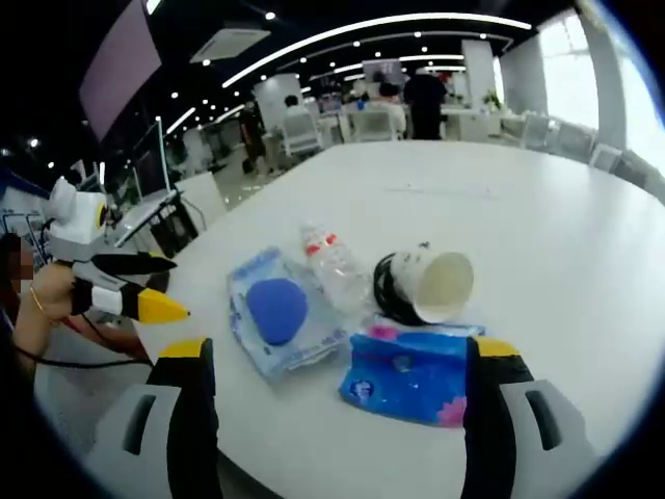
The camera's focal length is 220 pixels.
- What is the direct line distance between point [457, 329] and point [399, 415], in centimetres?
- about 10.9cm
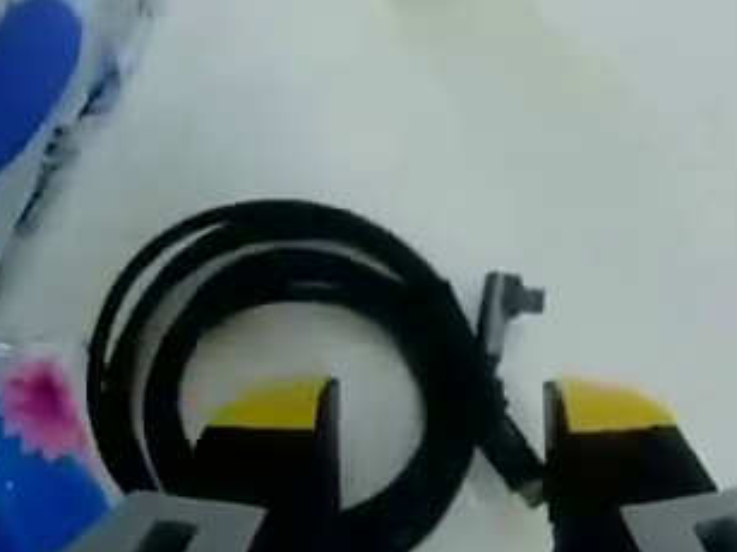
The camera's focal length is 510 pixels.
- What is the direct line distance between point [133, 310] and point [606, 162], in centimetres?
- about 16.6cm
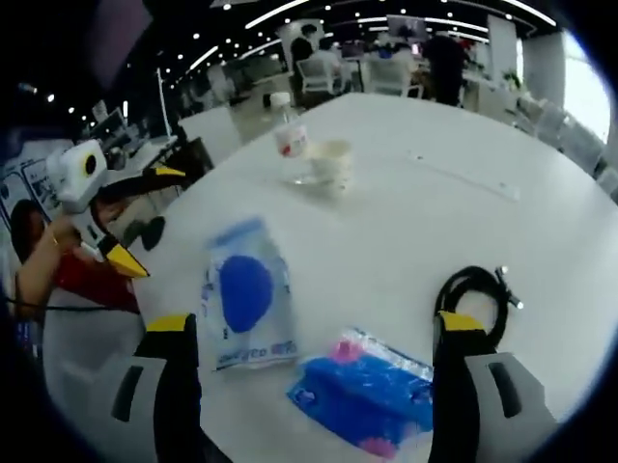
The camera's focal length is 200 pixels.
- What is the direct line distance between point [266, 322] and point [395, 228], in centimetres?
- about 21.0cm
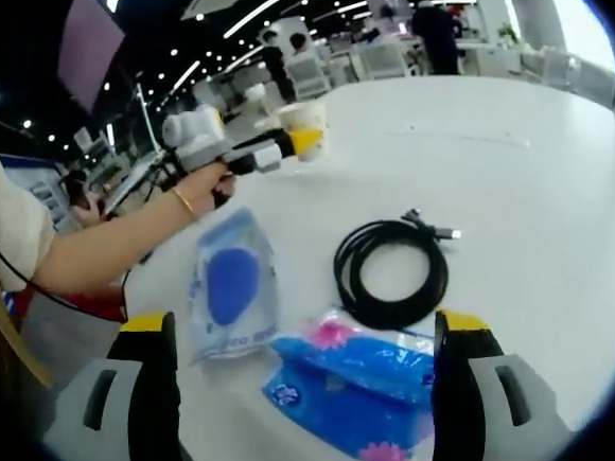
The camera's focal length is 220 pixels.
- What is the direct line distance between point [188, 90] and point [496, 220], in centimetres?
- about 541.4cm
